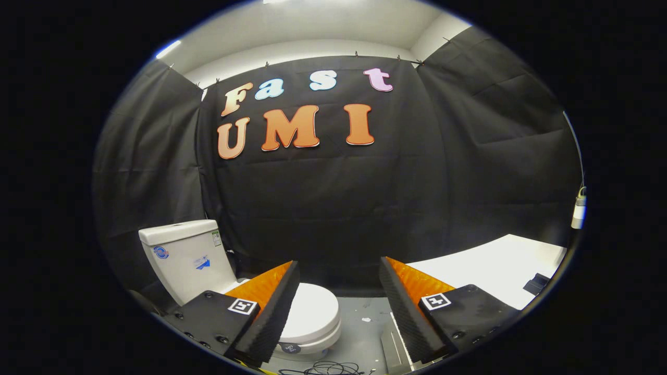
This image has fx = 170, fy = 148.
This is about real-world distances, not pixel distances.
Prompt: The point at (316,159) to the point at (258,197), how far? Tell me briefly.
Response: About 493 millimetres.

Prompt: I need to know if the point at (371,235) is closer than 800 millimetres to the camera. Write 1 for yes and 0 for no.
Response: 0

Prompt: Estimate depth: the point at (258,197). Answer in a sentence.
Response: It's 1088 millimetres away.

Prompt: Estimate the camera's range to the point at (316,159). Tell me briefly.
Response: Close to 1041 millimetres.

Prompt: The point at (448,195) is it farther from camera than the point at (211,164)? Write 1 for yes and 0 for no.
Response: 0

Prompt: Is the point at (279,205) in excess of 650 millimetres from the lens? Write 1 for yes and 0 for no.
Response: 1

